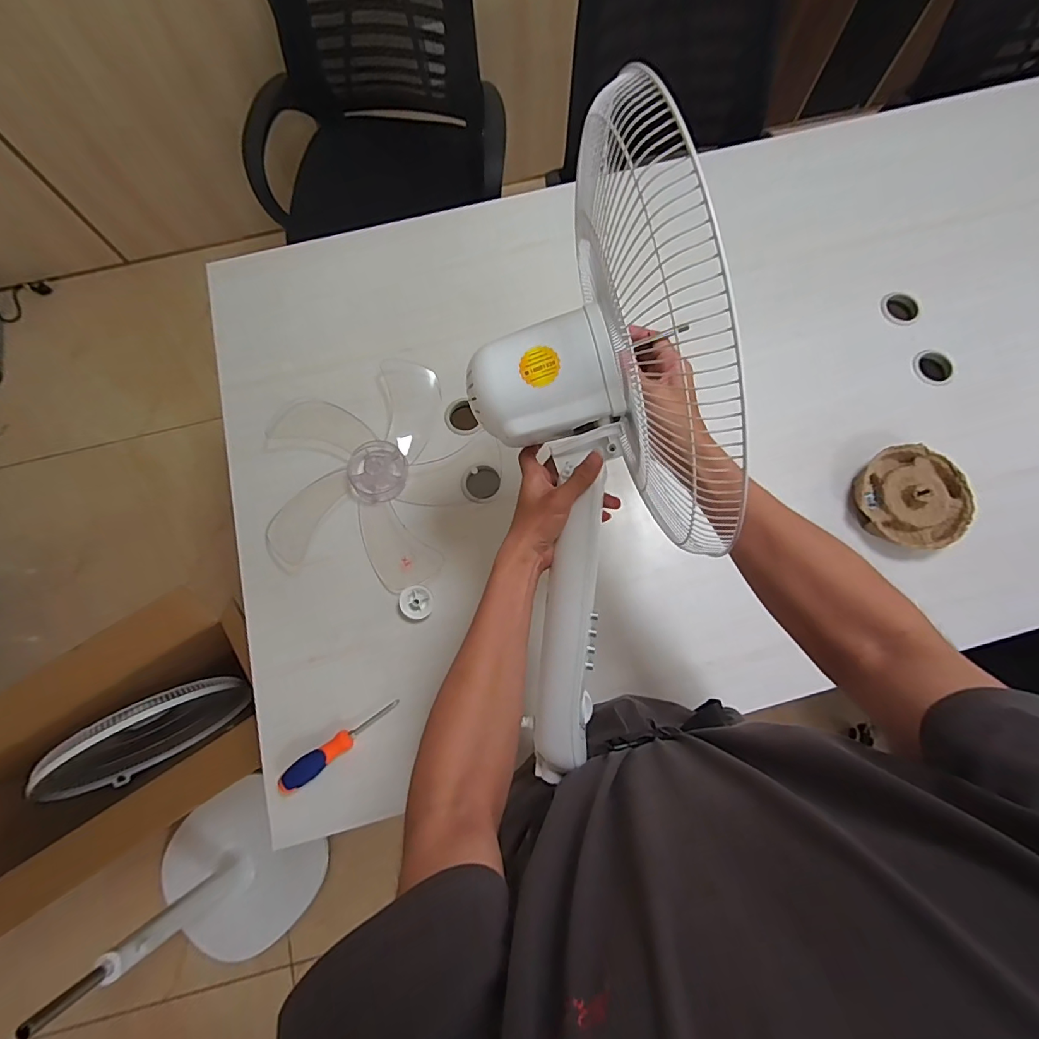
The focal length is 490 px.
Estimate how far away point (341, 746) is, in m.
0.676
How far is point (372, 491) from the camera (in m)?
0.781
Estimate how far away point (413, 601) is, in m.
0.733
